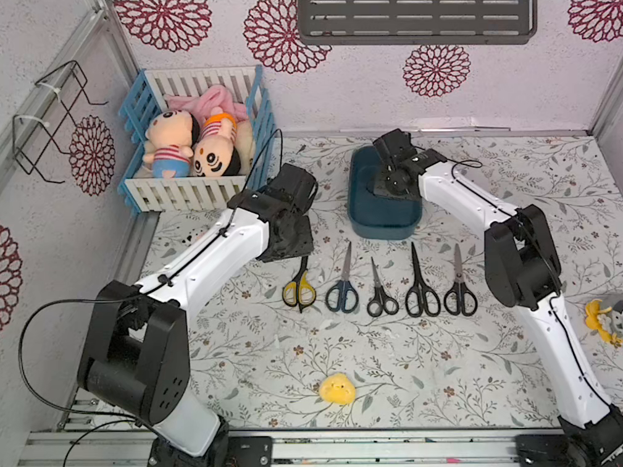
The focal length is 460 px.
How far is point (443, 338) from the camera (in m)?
0.893
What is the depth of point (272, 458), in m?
0.767
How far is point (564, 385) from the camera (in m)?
0.659
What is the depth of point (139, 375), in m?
0.445
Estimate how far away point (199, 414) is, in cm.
60.4
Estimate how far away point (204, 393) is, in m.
0.825
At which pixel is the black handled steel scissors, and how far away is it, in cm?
(459, 298), 93.6 cm
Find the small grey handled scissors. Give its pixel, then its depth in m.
(391, 306), 0.932 m
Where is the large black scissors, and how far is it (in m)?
(422, 299), 0.935 m
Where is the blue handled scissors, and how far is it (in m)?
(342, 296), 0.948 m
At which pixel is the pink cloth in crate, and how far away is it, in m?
(218, 96), 1.108 m
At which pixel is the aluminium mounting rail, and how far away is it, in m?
(62, 463), 0.698 m
